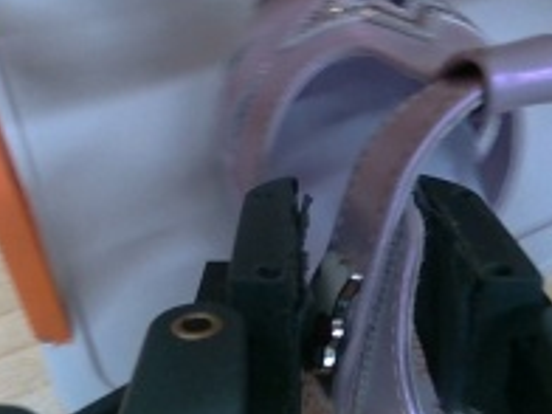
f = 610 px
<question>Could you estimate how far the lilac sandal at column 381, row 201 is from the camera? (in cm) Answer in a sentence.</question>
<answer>The estimated depth of the lilac sandal at column 381, row 201 from the camera is 7.5 cm.</answer>
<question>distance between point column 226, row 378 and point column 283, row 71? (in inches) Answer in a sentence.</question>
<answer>From point column 226, row 378 to point column 283, row 71 it is 2.9 in.</answer>
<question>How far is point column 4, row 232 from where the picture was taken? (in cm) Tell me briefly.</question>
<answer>The depth of point column 4, row 232 is 12.1 cm.</answer>
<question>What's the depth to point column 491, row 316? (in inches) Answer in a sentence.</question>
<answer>From the lens, point column 491, row 316 is about 3.0 in away.</answer>
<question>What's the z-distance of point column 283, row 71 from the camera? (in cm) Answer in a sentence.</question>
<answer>Looking through the camera, point column 283, row 71 is about 12.1 cm away.</answer>
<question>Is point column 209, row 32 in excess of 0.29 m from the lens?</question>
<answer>No</answer>
